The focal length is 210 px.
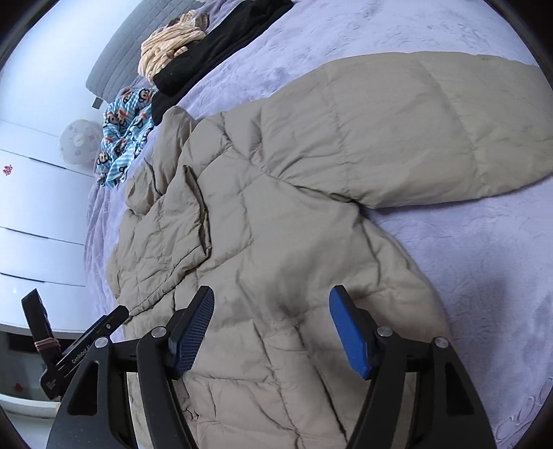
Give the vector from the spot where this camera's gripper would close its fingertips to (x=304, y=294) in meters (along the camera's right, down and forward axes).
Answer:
(0.024, 0.005, 0.018)

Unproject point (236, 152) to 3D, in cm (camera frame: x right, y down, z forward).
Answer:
(-3.7, -9.1, 22.0)

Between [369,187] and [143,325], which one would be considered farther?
[143,325]

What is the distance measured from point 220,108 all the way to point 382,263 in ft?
1.08

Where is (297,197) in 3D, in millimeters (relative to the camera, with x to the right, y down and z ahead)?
(21, -30, 161)

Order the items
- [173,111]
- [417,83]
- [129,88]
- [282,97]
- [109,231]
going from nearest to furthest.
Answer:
[417,83]
[282,97]
[173,111]
[109,231]
[129,88]

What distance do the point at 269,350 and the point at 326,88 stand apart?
23.4 cm

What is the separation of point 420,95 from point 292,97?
0.12 metres

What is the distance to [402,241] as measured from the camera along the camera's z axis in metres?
0.13

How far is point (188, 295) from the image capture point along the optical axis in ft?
0.78

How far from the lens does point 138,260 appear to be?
0.32 m

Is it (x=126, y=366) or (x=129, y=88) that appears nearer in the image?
(x=126, y=366)

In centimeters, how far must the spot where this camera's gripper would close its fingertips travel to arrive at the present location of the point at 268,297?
3.7

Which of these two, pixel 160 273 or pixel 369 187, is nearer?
pixel 369 187

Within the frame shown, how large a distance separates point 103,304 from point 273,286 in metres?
0.72

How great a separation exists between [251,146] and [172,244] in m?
0.16

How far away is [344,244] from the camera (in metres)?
0.13

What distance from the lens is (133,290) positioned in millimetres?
316

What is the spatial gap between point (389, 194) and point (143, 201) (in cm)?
36.6

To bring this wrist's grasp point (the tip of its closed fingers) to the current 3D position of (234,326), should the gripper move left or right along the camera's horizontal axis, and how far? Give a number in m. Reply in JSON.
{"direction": "left", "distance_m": 0.035}

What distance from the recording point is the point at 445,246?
0.11 m

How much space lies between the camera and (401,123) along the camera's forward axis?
0.12 metres

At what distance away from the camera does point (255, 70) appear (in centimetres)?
27.3

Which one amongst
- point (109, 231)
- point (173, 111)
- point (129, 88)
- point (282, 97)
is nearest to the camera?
point (282, 97)

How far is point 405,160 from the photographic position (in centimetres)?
11.5

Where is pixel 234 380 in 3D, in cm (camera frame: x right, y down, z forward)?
(-3.2, 13.3, 16.3)

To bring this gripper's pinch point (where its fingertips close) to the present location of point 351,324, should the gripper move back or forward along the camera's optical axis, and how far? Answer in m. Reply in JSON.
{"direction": "back", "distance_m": 0.048}
